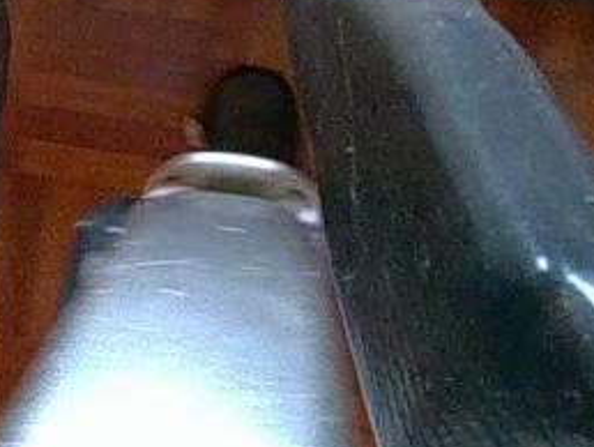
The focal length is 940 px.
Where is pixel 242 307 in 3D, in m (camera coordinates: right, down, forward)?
(-0.012, 0.017, 0.190)

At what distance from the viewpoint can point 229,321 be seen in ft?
0.611

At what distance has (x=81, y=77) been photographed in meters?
0.685

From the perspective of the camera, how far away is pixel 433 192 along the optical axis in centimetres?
6.6

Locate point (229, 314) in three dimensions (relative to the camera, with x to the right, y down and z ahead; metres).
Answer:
(-0.014, 0.018, 0.188)

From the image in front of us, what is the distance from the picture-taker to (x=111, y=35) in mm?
679

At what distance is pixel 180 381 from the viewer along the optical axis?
0.170 m

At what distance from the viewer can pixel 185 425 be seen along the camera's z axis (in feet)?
0.529

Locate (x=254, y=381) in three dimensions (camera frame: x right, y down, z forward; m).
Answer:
(-0.009, 0.028, 0.173)

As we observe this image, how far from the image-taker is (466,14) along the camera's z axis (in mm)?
74

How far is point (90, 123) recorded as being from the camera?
700 millimetres

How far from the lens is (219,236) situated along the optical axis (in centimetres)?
22.9
